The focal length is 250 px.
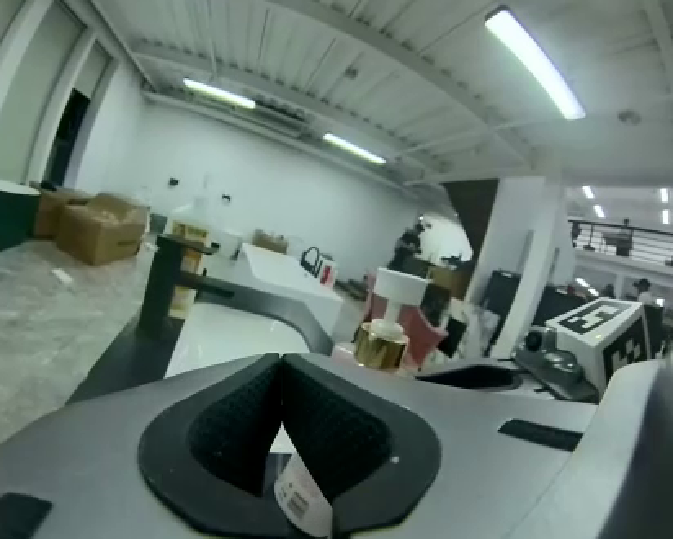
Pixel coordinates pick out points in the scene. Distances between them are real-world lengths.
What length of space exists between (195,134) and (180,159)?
552 millimetres

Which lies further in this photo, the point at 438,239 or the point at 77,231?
the point at 438,239

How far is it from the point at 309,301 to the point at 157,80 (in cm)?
471.1

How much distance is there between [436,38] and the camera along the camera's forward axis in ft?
5.29

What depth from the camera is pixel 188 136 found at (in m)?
3.59

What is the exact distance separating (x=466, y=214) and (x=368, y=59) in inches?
119.15

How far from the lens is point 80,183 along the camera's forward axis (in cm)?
224.0

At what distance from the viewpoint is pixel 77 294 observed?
120.5 centimetres

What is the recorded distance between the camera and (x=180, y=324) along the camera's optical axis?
1.420 feet

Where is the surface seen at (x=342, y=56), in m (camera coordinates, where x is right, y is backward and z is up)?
(0.185, -2.161, 2.301)

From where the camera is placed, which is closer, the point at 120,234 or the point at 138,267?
the point at 120,234

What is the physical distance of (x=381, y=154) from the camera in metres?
4.33

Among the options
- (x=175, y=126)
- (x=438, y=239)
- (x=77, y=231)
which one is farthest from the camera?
(x=438, y=239)

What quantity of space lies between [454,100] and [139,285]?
3605 mm

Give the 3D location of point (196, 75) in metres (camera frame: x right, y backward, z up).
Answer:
(-2.083, -2.769, 3.087)

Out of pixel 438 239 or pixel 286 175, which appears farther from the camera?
pixel 438 239

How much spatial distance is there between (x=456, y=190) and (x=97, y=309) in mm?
5327

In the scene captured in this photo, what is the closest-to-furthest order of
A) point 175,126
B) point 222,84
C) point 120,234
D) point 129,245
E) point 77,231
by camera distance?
1. point 77,231
2. point 120,234
3. point 129,245
4. point 222,84
5. point 175,126

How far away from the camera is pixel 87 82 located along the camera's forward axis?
168.6cm

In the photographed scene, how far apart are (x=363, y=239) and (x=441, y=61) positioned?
3733mm

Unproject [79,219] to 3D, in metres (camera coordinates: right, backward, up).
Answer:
(-2.376, -1.498, 0.402)

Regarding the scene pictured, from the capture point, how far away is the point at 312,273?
2.63 m

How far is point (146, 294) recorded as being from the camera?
343 millimetres
